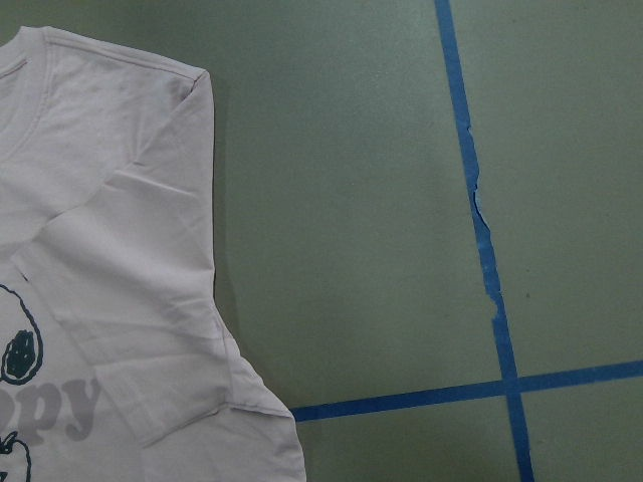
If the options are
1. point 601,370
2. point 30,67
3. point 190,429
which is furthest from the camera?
point 30,67

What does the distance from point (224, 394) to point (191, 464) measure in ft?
0.19

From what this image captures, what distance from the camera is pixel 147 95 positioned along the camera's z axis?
1.146 feet

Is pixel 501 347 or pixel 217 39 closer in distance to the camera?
pixel 501 347

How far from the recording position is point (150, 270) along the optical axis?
33.7 cm

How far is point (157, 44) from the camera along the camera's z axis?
351 millimetres

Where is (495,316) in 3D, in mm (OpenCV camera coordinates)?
(115, 52, 309)

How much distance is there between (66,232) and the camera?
34.9 centimetres

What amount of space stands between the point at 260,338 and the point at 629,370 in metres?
0.24

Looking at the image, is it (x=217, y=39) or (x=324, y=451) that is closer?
(x=324, y=451)

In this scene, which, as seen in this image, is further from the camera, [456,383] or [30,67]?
[30,67]

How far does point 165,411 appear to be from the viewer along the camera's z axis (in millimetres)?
329

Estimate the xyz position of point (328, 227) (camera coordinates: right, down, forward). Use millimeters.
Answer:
(4, -8, 327)

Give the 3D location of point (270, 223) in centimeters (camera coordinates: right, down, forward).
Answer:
(-3.7, -1.1, 33.2)

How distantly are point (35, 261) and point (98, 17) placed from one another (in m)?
0.19

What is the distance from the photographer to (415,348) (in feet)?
1.03

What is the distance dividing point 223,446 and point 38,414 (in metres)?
0.14

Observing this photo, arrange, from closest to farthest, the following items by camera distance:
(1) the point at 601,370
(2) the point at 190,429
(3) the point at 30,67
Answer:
(1) the point at 601,370 < (2) the point at 190,429 < (3) the point at 30,67

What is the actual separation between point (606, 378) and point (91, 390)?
35.4cm

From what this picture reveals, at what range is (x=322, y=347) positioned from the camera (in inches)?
12.68

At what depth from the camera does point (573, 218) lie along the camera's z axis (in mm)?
307

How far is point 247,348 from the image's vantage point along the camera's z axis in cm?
32.9

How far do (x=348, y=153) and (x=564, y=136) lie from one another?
14.5 cm
